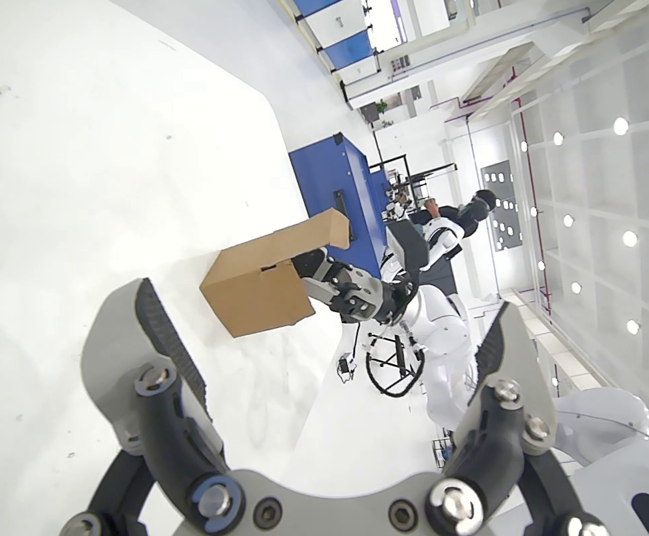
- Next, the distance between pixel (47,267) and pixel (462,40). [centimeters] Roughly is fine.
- 661 centimetres
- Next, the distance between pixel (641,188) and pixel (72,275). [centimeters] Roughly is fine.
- 680 centimetres
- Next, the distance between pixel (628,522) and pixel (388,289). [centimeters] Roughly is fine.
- 37 centimetres
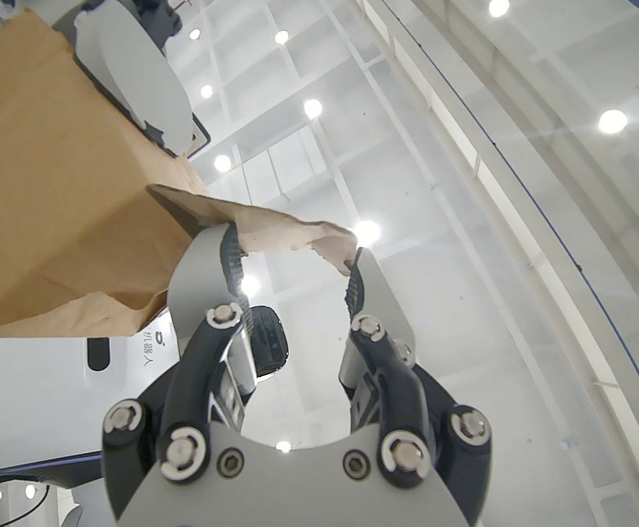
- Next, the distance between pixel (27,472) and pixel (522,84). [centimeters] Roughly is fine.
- 586 centimetres
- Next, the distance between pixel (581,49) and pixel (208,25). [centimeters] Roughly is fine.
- 726 centimetres
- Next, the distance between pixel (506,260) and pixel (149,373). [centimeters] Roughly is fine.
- 498 centimetres
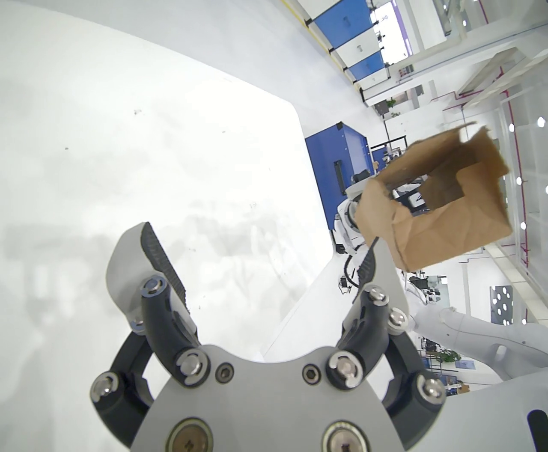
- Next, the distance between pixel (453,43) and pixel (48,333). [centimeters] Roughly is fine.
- 715 centimetres
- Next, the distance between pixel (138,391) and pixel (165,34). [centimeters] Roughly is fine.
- 175 centimetres
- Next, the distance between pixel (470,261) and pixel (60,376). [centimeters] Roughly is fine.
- 728 centimetres
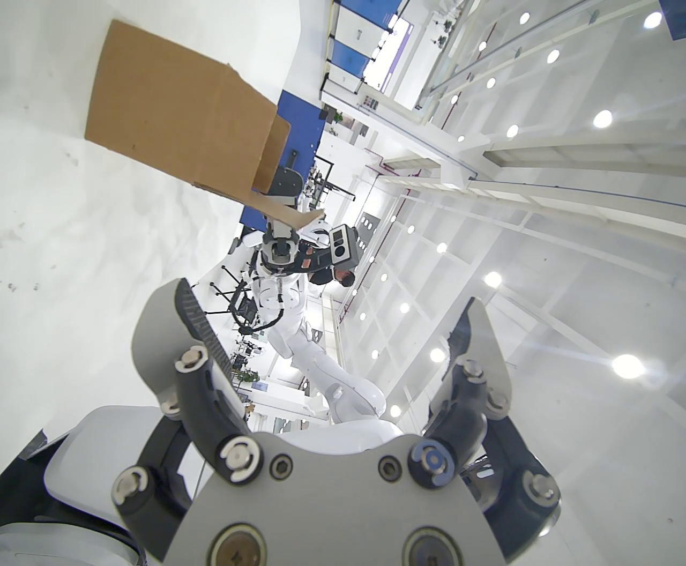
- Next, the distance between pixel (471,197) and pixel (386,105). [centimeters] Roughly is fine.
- 301 centimetres
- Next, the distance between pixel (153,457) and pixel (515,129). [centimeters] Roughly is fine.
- 695 centimetres
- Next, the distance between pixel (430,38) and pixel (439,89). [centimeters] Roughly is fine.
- 99 centimetres
